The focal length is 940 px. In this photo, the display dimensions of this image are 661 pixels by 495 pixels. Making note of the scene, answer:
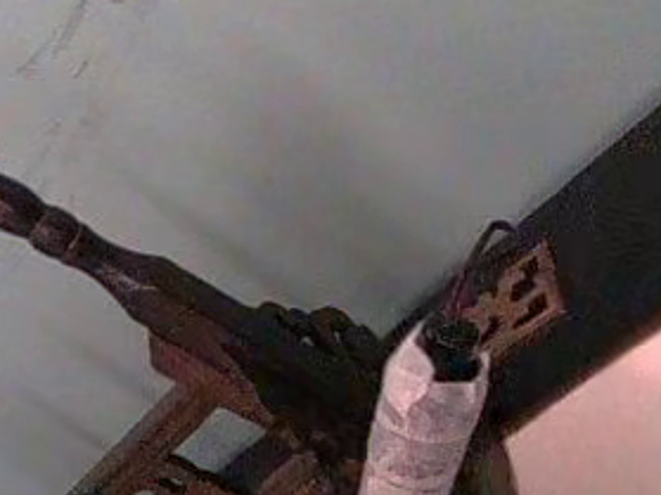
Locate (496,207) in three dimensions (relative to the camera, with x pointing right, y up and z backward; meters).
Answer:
(0.063, 0.016, -0.373)

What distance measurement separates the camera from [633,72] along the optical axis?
337 millimetres

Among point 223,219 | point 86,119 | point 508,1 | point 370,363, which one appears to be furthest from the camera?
point 223,219

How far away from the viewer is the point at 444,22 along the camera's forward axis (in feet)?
1.06

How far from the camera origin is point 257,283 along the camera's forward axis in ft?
1.30

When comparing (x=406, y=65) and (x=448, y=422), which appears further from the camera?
(x=406, y=65)

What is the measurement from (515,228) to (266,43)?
0.12 m

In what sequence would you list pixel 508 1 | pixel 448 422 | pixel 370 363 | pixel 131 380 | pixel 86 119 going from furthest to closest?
1. pixel 131 380
2. pixel 86 119
3. pixel 508 1
4. pixel 370 363
5. pixel 448 422

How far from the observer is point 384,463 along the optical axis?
0.517ft

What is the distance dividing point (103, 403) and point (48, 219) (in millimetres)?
236

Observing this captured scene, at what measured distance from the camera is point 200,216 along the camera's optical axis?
37.3 cm

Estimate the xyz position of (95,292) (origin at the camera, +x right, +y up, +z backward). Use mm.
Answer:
(-102, -20, -398)

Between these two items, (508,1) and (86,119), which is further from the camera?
(86,119)

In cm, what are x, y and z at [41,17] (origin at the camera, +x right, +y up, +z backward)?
(-10.1, 8.0, -31.5)

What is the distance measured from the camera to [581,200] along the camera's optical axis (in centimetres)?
34.6

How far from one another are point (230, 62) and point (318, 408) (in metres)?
0.14

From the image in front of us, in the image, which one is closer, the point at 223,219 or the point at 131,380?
the point at 223,219

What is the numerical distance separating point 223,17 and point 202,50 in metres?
0.01

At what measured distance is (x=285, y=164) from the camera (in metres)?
0.36

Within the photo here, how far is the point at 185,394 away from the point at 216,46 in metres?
0.13

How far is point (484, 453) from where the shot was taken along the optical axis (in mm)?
298

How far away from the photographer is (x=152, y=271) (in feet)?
0.79

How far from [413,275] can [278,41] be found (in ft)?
0.40
